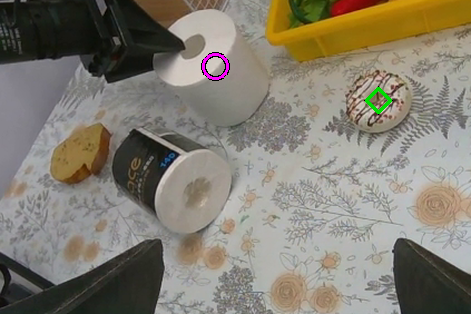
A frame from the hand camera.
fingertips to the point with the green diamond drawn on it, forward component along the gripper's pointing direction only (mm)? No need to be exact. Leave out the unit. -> 290
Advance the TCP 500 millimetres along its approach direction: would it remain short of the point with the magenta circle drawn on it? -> no
